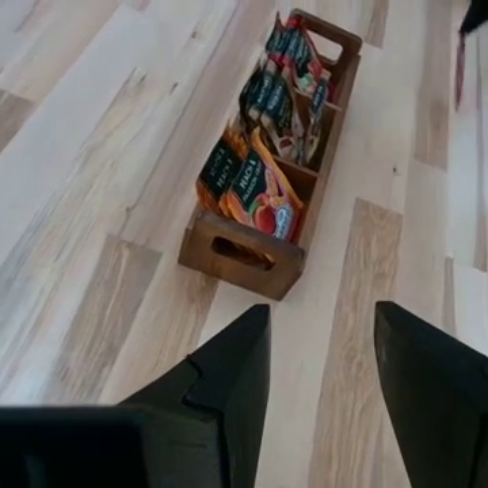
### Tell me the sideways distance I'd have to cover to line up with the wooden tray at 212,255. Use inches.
2.3 in to the left

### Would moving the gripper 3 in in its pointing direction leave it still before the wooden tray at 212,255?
yes

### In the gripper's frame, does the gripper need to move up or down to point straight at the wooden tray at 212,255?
down

